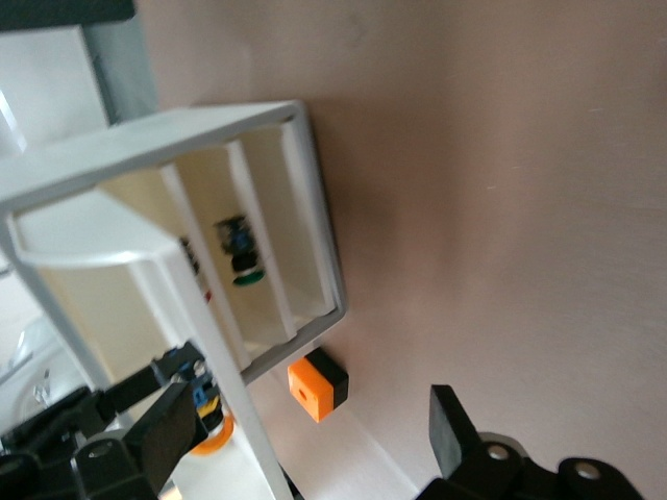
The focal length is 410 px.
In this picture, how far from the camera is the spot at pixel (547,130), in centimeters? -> approx. 25.3 centimeters
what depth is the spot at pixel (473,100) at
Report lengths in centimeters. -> approx. 28.3 centimeters
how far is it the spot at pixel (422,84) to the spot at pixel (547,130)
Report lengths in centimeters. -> approx. 10.2 centimeters
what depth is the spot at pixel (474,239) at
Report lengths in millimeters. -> approx. 334 millimeters
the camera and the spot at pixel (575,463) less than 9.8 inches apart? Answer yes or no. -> yes
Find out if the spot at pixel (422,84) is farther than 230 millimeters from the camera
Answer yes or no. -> yes
